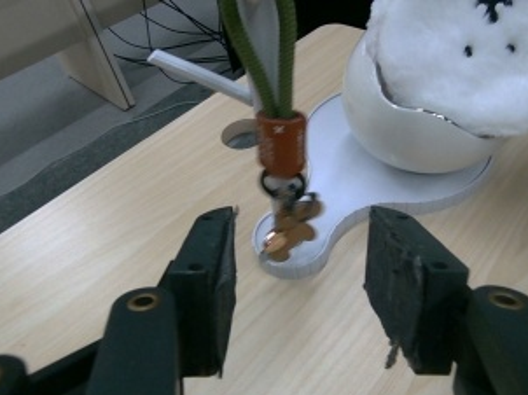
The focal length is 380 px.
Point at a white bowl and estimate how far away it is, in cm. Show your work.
Pixel: (418, 142)
Endpoints: (344, 80), (465, 166)
Size in the image = √((465 - 344)² + (166 - 80)²) = 148 px
Actual size ≈ 10.8 cm
Depth = focal length × actual size / size in the image = 380 × 10.8 / 148 = 27.7 cm
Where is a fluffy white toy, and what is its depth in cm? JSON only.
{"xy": [497, 63], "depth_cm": 23.3}
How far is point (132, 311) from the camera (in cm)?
6.4
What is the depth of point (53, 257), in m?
0.316
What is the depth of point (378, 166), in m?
0.314
